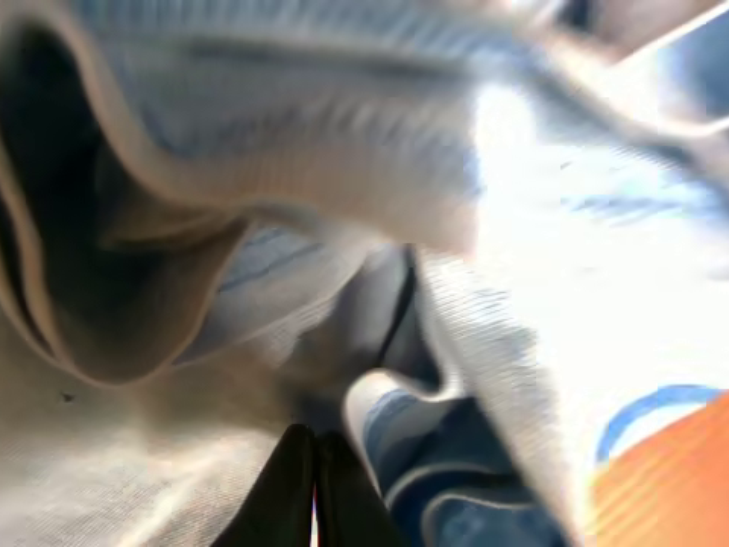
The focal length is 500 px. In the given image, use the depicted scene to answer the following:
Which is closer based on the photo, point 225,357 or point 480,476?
point 225,357

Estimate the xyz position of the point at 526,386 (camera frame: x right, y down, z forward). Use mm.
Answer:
(38, 27, 120)

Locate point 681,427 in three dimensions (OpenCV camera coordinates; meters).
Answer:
(0.106, 0.052, 0.174)

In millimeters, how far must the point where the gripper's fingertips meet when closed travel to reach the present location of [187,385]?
29

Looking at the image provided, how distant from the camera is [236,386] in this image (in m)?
0.102

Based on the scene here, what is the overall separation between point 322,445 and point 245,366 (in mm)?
28

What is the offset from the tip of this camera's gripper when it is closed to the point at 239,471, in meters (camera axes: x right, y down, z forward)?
(-0.019, 0.012, 0.017)

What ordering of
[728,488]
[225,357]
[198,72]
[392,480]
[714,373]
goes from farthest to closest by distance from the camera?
1. [728,488]
2. [714,373]
3. [392,480]
4. [225,357]
5. [198,72]

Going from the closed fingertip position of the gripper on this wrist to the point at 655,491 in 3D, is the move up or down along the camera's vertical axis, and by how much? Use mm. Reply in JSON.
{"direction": "down", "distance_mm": 44}

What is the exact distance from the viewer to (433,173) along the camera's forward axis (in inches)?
3.27

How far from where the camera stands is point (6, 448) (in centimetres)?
8.9

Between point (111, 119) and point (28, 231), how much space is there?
2.4 centimetres

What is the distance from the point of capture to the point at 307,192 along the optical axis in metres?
0.081

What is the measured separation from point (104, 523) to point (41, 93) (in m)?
0.090

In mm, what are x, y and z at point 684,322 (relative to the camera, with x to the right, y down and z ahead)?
(87, 13, 142)

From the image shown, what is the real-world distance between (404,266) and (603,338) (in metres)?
0.068

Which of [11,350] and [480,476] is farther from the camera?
[480,476]

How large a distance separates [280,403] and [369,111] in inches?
2.53

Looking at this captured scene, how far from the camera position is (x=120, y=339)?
0.088m

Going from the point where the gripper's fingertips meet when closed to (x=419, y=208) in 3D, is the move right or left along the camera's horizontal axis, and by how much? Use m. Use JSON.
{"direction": "right", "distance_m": 0.019}

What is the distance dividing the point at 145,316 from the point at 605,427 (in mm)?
137

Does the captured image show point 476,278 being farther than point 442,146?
Yes

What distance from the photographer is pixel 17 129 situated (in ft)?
0.236

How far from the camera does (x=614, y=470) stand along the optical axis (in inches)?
6.84

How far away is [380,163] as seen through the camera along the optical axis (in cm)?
8.1

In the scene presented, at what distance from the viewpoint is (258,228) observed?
8.7cm

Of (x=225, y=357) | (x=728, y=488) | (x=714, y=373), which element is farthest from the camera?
(x=728, y=488)
